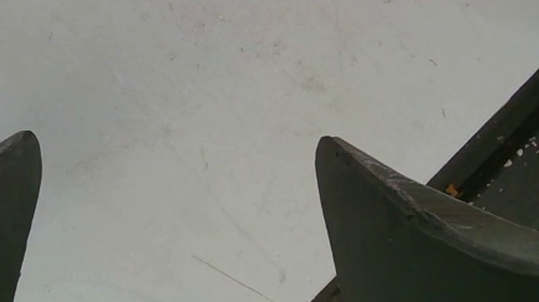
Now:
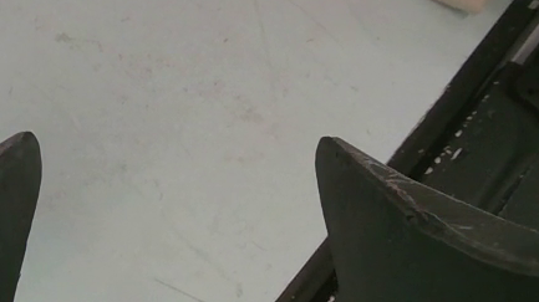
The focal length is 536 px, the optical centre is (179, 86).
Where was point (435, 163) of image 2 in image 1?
[516, 155]
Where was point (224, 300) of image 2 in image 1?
[266, 284]
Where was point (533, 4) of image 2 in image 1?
out of view
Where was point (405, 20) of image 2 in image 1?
out of view
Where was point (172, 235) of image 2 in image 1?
[215, 210]
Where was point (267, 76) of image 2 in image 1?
[334, 40]
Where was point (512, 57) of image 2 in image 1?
out of view
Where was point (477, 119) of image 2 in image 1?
out of view
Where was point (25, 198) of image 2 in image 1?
on the gripper
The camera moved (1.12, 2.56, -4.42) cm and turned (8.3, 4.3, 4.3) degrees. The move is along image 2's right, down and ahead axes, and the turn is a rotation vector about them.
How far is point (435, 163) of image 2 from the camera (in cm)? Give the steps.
In image 1: (516, 155)
Lens distortion: small
With the camera's turn undone = (516, 155) rotated by (-8.3, -4.3, -4.3) degrees = (477, 207)
Disparity in y = 207 - 163 = 44 px
Pixels from centre = 207 - 86 = 121 px
Depth = (focal length * move down - pixels from centre * move ahead) / disparity = (536 * 2.56 - 121 * (-4.42)) / 44 = (1372.16 - (-534.82)) / 44 = 1906.98 / 44 = 43.3 cm
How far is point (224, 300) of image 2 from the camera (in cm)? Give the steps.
In image 1: (266, 284)
Lens distortion: small
With the camera's turn undone = (266, 284) rotated by (-8.3, -4.3, -4.3) degrees = (248, 369)
Disparity in y = 369 - 300 = 69 px
Pixels from centre = 369 - 86 = 283 px
Depth = (focal length * move down - pixels from centre * move ahead) / disparity = (536 * 2.56 - 283 * (-4.42)) / 69 = (1372.16 - (-1250.86)) / 69 = 2623.02 / 69 = 38.0 cm
